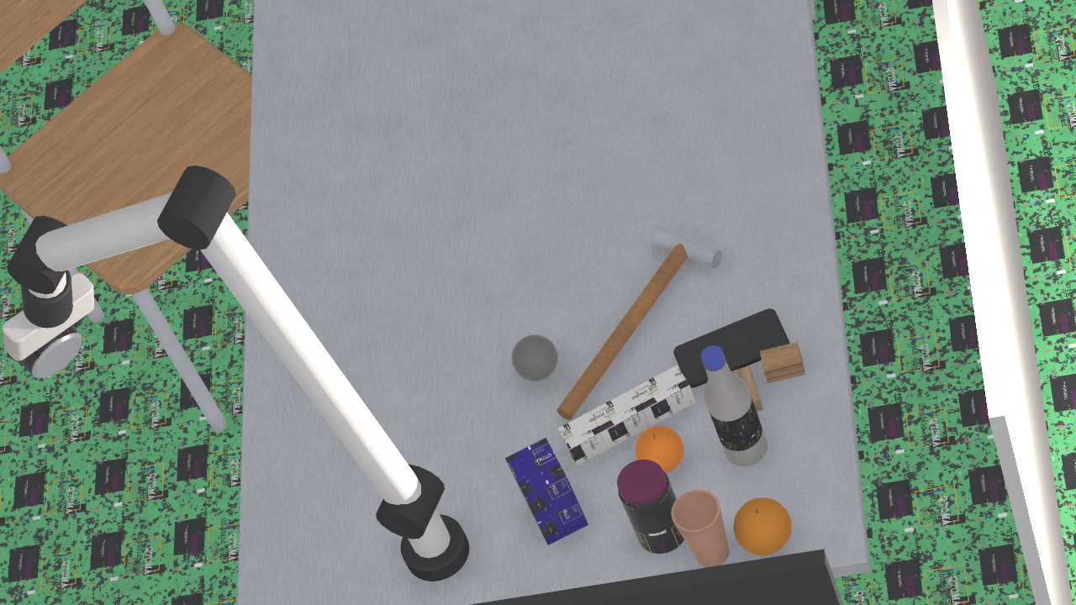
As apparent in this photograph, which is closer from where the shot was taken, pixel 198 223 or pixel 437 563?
pixel 198 223

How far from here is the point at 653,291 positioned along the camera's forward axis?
15.188 feet

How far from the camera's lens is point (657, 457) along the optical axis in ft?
14.533

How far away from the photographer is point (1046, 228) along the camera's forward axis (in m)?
5.583

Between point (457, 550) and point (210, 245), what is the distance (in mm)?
721

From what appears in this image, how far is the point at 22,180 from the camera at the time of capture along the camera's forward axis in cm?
560.7

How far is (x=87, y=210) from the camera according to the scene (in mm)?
5530

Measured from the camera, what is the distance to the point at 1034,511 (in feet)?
14.374

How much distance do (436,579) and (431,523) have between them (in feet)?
0.340

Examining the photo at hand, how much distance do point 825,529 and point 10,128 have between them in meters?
2.503

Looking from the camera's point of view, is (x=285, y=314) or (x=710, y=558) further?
(x=710, y=558)

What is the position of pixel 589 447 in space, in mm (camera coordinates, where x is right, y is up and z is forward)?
(71, -200, 4500)

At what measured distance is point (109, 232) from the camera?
158.11 inches

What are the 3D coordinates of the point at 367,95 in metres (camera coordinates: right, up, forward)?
(-0.262, 0.319, 5.010)

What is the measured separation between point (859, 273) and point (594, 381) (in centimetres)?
116.8

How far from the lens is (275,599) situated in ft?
14.816

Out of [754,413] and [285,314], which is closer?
[285,314]
